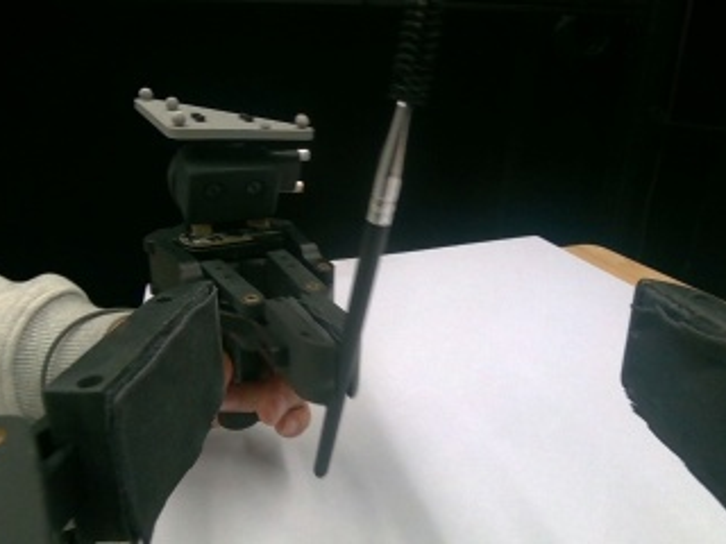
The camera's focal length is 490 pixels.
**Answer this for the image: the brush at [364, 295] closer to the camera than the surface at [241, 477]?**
Yes.

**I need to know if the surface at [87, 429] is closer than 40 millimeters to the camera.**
No.

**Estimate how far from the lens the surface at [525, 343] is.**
42.1 centimeters.

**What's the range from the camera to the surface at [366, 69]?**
114.4 centimeters.

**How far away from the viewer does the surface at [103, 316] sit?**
28.8 centimeters.

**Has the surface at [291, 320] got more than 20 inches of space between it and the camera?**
No.

